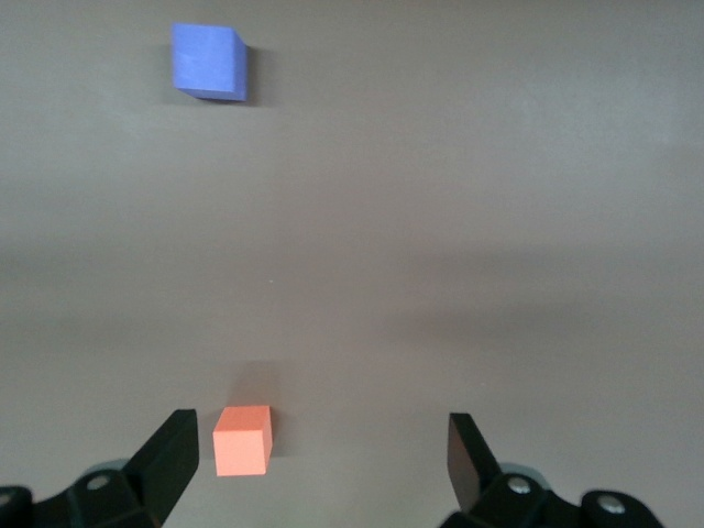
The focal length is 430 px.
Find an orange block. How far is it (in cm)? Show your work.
Position in the image: (243, 442)
Edge pixels: (241, 407), (244, 474)
Apparent span = √((244 - 241)² + (474 - 407)²) = 67 px
Actual span ≈ 8.1 cm
Depth = focal length × actual span / apparent span = 430 × 8.1 / 67 = 52.0 cm
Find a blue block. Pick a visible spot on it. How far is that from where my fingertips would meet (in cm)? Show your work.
Where the fingertips would meet: at (326, 420), depth ≈ 16.4 cm
Blue block: at (209, 57), depth ≈ 41.9 cm
Forward = object depth - fingertip depth = 41.9 - 16.4 = 25.5 cm
Right of the fingertips ≈ -13.3 cm
Down from the fingertips ≈ -26.6 cm
Total distance = √(forward² + right² + down²) = √(25.5² + (-13.3)² + (-26.6)²) = 39.2 cm
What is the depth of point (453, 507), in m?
0.625
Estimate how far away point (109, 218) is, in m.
0.507
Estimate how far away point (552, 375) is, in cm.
58.4
